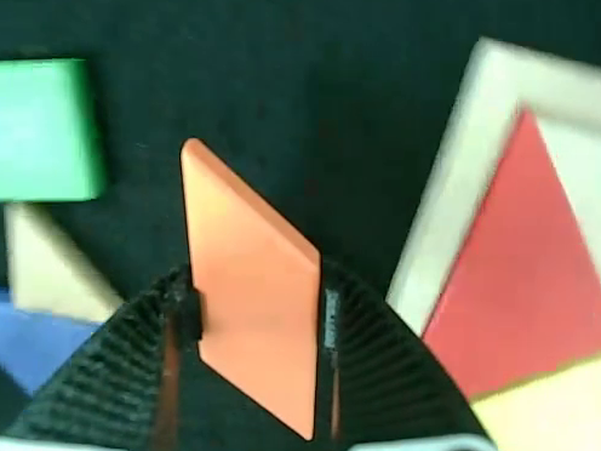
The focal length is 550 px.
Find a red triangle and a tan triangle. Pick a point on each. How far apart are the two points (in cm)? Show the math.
Red triangle: pixel (527, 251), depth ~ 15.1 cm
Tan triangle: pixel (50, 272), depth ~ 16.6 cm
Difference in the image plane ~ 13.7 cm
Depth difference = 16.6 - 15.1 = 1.5 cm
Straight-line distance = sqrt(difference in the image plane**2 + depth difference**2) = sqrt(13.7**2 + 1.5**2) = 13.8 cm
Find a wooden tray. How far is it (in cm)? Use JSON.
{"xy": [450, 187], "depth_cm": 14.4}
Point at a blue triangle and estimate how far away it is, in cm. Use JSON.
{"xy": [0, 326], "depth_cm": 17.5}
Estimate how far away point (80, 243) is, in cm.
16.6
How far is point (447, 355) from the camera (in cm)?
16.6
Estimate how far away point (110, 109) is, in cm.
14.9
